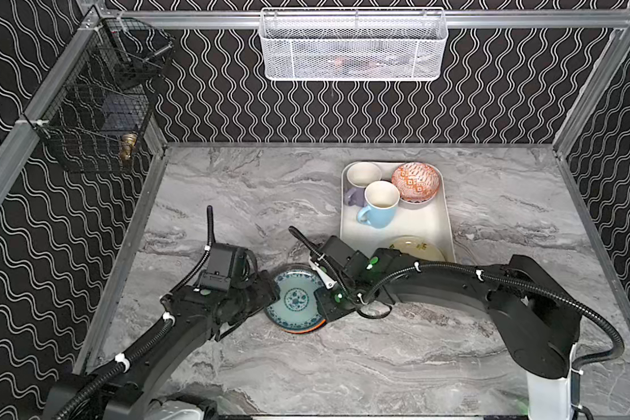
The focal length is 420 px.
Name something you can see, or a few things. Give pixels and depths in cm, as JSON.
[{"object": "orange patterned bowl", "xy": [415, 181], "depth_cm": 108.6}, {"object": "lavender mug", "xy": [360, 175], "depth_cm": 107.8}, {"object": "black wire basket", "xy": [93, 118], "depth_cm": 94.8}]
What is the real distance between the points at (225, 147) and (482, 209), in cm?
73.1
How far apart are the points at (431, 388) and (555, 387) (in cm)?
31.4
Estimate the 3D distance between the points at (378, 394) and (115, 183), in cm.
78.4
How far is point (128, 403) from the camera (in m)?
0.421
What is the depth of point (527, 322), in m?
0.488
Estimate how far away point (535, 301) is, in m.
0.547
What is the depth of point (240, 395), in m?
0.810
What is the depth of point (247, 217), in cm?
107.2
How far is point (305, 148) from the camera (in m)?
1.230
